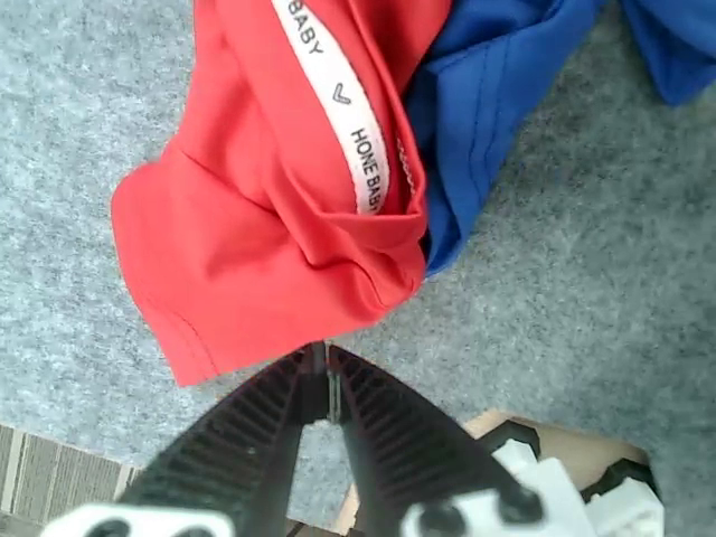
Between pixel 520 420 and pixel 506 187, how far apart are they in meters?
0.10

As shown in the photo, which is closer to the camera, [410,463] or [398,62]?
[410,463]

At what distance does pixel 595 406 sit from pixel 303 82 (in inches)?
6.88

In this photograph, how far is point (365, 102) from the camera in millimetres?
114

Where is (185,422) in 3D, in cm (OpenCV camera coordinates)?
(-7.5, 6.7, 22.3)

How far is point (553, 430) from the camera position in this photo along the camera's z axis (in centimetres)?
21.5

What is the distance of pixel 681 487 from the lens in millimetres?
218

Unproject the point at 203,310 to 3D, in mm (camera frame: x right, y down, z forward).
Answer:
(-52, 14, 173)

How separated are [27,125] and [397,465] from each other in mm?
183

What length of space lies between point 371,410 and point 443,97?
0.278 feet

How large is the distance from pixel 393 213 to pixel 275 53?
2.07 inches

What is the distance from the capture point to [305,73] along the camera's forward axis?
0.367ft

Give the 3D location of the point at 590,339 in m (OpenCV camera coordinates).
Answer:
(0.092, 0.027, 0.199)

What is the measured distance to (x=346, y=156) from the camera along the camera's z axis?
122 mm

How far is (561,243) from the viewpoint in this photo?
0.618 ft

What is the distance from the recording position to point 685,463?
216mm

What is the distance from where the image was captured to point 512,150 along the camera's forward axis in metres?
0.18

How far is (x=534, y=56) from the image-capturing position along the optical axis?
0.431ft

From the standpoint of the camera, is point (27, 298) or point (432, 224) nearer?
point (432, 224)

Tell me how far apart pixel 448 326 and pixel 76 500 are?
1215mm

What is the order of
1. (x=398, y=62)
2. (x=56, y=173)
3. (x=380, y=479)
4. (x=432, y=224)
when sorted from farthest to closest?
(x=56, y=173), (x=432, y=224), (x=398, y=62), (x=380, y=479)

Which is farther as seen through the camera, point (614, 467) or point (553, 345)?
point (614, 467)

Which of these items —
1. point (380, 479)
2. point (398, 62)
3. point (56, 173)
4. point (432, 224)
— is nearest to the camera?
point (380, 479)
